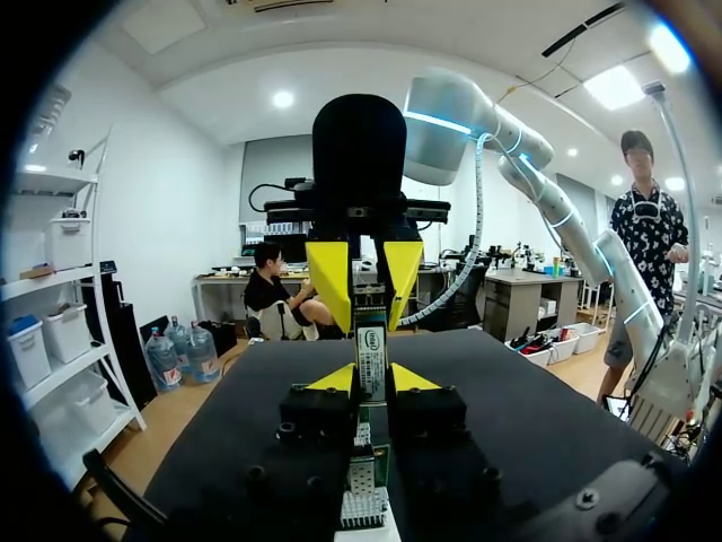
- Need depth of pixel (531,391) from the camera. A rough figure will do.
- 33 centimeters.
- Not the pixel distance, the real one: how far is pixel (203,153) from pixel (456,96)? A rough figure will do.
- 312 centimeters.
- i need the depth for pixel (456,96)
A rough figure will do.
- 22 centimeters.
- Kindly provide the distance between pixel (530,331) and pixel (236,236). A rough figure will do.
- 371 centimeters.
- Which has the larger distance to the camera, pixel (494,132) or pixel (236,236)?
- Pixel (236,236).
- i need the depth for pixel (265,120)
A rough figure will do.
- 213 centimeters.
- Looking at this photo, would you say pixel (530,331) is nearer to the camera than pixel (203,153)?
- Yes.
